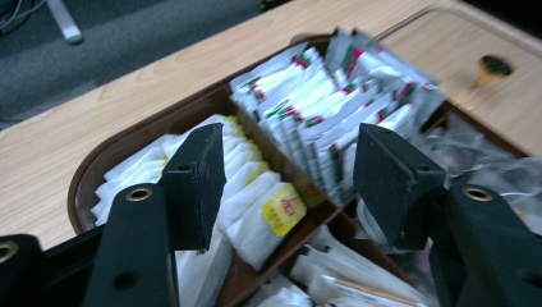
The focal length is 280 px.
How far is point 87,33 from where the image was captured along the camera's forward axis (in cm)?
134.6

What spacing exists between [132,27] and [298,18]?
133.8 centimetres

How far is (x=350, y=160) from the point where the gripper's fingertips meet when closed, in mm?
78

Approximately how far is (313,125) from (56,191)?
214 millimetres

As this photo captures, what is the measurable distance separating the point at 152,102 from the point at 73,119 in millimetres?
74

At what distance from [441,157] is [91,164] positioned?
0.763ft

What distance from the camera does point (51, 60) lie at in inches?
48.69

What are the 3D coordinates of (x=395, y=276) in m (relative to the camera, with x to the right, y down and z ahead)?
(0.068, 0.067, 0.150)

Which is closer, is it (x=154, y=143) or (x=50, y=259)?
(x=50, y=259)

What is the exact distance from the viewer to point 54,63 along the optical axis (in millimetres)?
1228

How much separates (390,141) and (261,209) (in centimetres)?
11.4

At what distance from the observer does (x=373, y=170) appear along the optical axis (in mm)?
99

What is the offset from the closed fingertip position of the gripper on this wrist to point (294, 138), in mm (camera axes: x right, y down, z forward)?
(7, -13, 90)

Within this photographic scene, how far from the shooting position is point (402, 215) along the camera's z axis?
8.1 centimetres

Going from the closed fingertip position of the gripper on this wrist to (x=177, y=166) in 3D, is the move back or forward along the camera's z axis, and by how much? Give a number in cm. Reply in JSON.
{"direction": "back", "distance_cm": 3.2}

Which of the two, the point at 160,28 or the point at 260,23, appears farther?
the point at 160,28

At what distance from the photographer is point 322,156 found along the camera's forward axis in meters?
0.19

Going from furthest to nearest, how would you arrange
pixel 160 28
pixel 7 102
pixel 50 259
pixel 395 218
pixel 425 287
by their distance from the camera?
pixel 160 28, pixel 7 102, pixel 425 287, pixel 395 218, pixel 50 259

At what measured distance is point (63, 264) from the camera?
6.6cm

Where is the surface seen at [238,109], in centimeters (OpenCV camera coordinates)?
(-2.6, -3.5, 21.7)

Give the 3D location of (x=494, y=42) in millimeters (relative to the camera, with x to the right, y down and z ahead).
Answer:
(288, -143, 356)

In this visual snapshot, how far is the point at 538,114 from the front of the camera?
0.960 ft

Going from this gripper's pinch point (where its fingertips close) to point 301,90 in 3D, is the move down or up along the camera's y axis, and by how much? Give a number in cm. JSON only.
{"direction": "up", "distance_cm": 5.2}

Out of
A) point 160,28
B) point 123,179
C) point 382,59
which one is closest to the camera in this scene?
point 123,179

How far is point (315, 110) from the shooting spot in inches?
8.09

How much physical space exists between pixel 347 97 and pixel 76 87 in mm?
1317

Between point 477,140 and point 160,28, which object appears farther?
point 160,28
